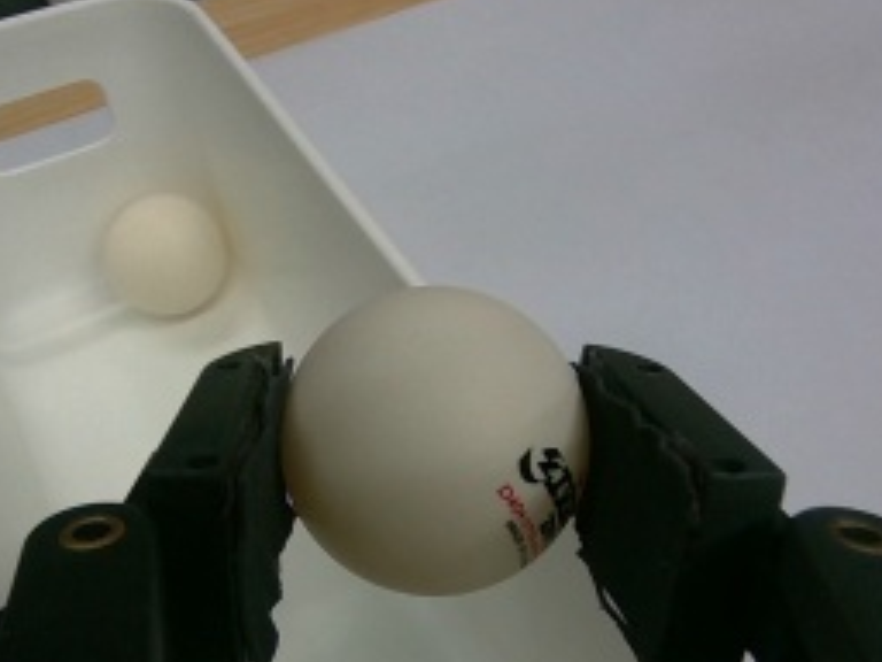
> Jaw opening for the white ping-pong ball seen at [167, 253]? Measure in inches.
1.6 inches
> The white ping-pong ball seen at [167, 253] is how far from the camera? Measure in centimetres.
23.8 centimetres
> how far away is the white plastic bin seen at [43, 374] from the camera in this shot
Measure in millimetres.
247 millimetres
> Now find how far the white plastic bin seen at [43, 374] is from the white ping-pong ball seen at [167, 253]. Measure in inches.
2.3 inches
